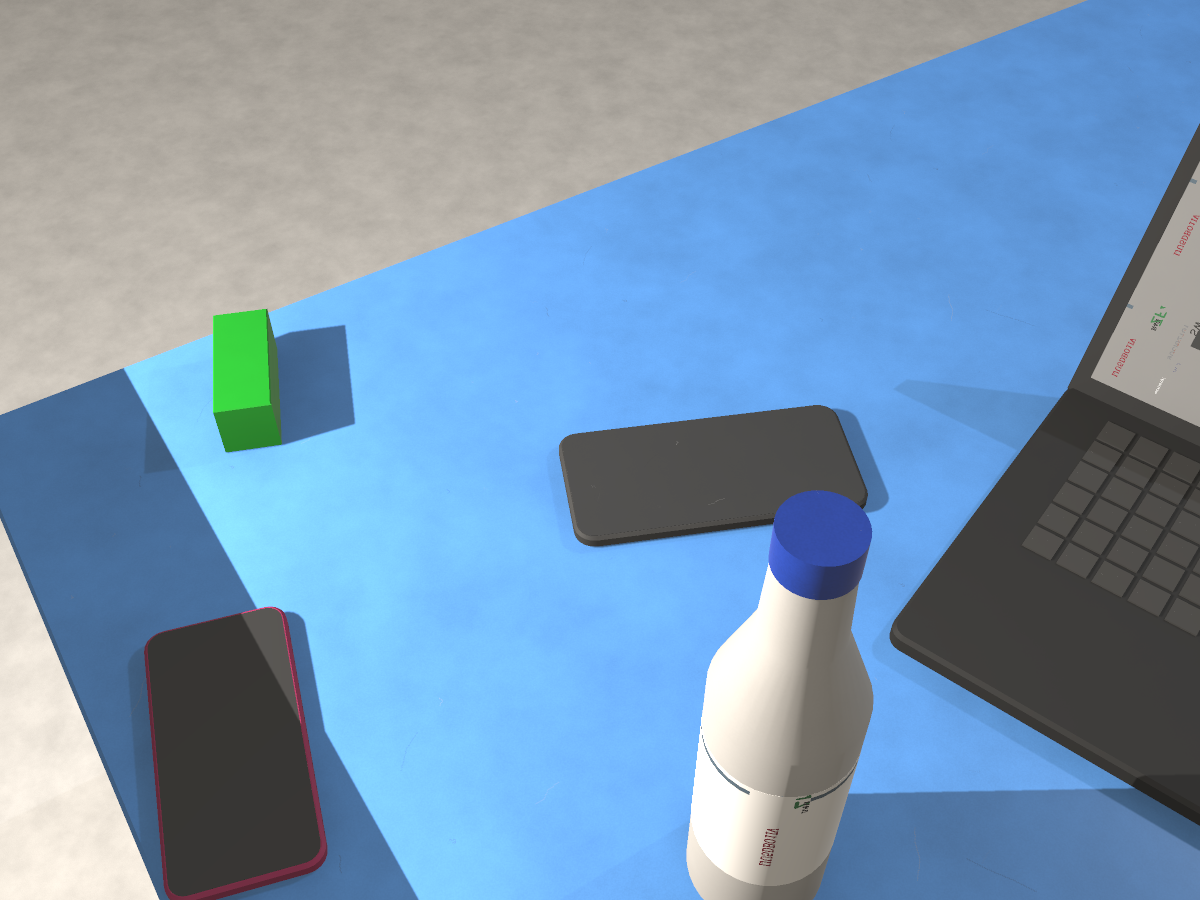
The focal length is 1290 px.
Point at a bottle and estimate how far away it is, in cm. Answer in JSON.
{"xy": [784, 714], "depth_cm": 43.6}
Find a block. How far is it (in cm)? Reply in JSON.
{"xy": [246, 381], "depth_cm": 71.9}
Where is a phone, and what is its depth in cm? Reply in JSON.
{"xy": [231, 757], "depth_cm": 59.1}
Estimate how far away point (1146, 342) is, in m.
0.722
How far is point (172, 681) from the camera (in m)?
0.618
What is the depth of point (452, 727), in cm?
61.1
